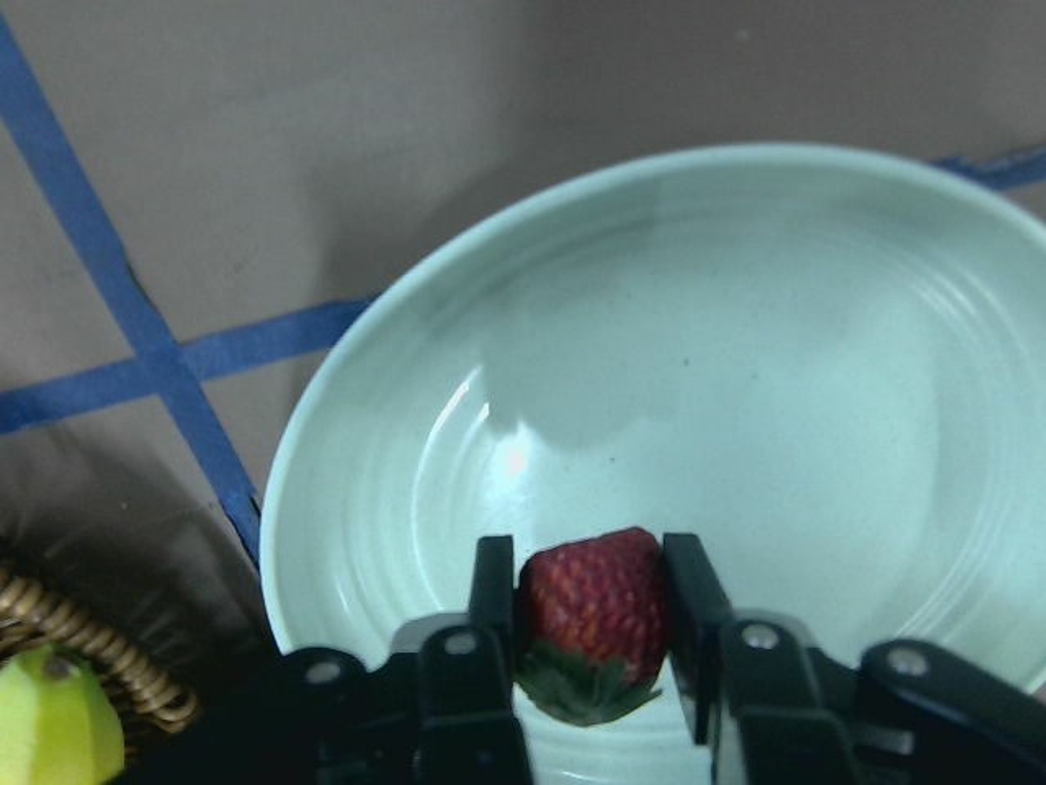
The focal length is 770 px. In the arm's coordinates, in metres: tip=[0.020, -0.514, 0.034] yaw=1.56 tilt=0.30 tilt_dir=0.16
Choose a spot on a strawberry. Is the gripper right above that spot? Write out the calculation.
Strawberry: at (594, 609)
Where the gripper would land: (590, 575)
Offset right in the picture ~ -0.002 m
Offset up in the picture ~ 0.014 m (measured parallel to the ground, though from here the point appears below the landing spot)
Picture right, in the arm's axes = (cos(yaw), sin(yaw)) = (cos(1.56), sin(1.56)) = (0.011, 1.000)
Picture up, in the arm's axes = (-sin(yaw), cos(yaw)) = (-1.000, 0.011)
Move = offset right * picture right + offset up * picture up = -0.002 * (0.011, 1.000) + 0.014 * (-1.000, 0.011) = (-0.014, -0.002) m
Goal = tip + move = (0.020, -0.514) + (-0.014, -0.002) = (0.006, -0.516) m
Distance to move = sqrt((-0.014)**2 + (-0.002)**2) = 0.014 m
Lined up (within 0.02 m)? 0.014 < 0.02, so yes
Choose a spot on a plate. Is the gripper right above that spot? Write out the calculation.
Plate: at (768, 350)
Where the gripper would land: (590, 575)
Offset right in the picture ~ 0.041 m
Offset up in the picture ~ 0.037 m
Picture right, in the arm's axes = (cos(yaw), sin(yaw)) = (cos(1.56), sin(1.56)) = (0.011, 1.000)
Picture up, in the arm's axes = (-sin(yaw), cos(yaw)) = (-1.000, 0.011)
Move = offset right * picture right + offset up * picture up = 0.041 * (0.011, 1.000) + 0.037 * (-1.000, 0.011) = (-0.037, 0.041) m
Goal = tip + move = (0.020, -0.514) + (-0.037, 0.041) = (-0.017, -0.473) m
Distance to move = sqrt((-0.037)**2 + 0.041**2) = 0.055 m
Lined up (within 0.02 m)? 0.055 >= 0.02, so no
